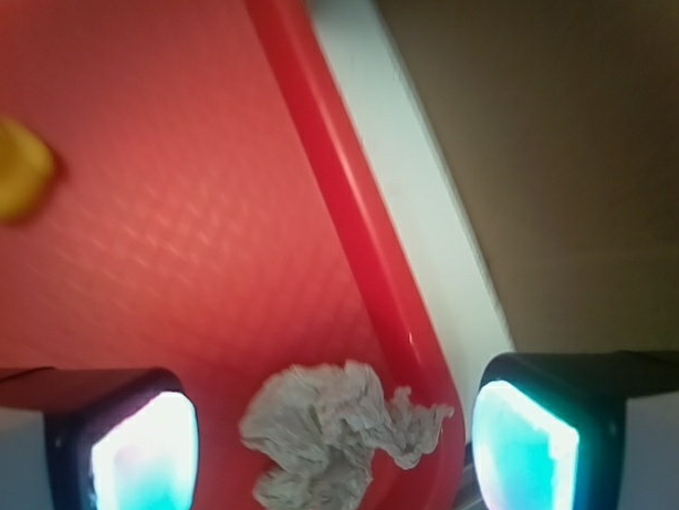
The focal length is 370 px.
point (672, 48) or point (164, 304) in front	Point (672, 48)
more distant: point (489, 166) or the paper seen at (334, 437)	Point (489, 166)
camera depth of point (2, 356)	0.11 metres
